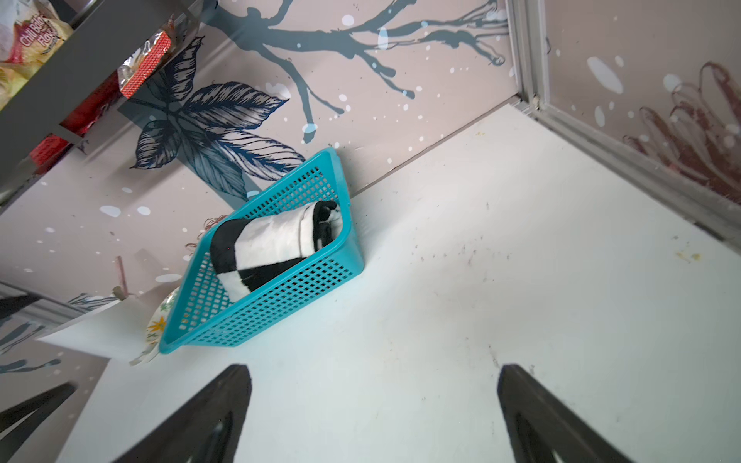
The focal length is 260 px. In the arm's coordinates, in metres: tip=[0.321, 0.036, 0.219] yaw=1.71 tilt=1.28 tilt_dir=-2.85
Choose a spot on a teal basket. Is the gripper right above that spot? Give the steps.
Teal basket: at (225, 320)
Going straight down, the gripper lands at: (481, 452)
Gap right in the picture ≈ -0.326 m
Gap up in the picture ≈ 0.157 m
Picture right, in the arm's axes = (cos(yaw), sin(yaw)) = (cos(1.71), sin(1.71)) = (-0.139, 0.990)
Picture up, in the arm's axes = (-sin(yaw), cos(yaw)) = (-0.990, -0.139)
Move = gap right * picture right + gap up * picture up = -0.326 * (-0.139, 0.990) + 0.157 * (-0.990, -0.139) = (-0.110, -0.345) m
Target = tip + move = (0.321, 0.036) + (-0.110, -0.345) = (0.211, -0.309) m
Distance to move = sqrt((-0.110)^2 + (-0.345)^2) = 0.362 m
Lined up (within 0.02 m)? 0.362 >= 0.02, so no
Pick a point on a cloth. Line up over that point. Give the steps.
Cloth: at (258, 246)
Going straight down, the gripper lands at: (481, 452)
Gap right in the picture ≈ -0.264 m
Gap up in the picture ≈ 0.249 m
Picture right, in the arm's axes = (cos(yaw), sin(yaw)) = (cos(1.71), sin(1.71)) = (-0.139, 0.990)
Picture up, in the arm's axes = (-sin(yaw), cos(yaw)) = (-0.990, -0.139)
Move = gap right * picture right + gap up * picture up = -0.264 * (-0.139, 0.990) + 0.249 * (-0.990, -0.139) = (-0.210, -0.296) m
Target = tip + move = (0.321, 0.036) + (-0.210, -0.296) = (0.111, -0.260) m
Distance to move = sqrt((-0.210)^2 + (-0.296)^2) = 0.363 m
Lined up before the move (within 0.02 m)? 0.363 >= 0.02, so no
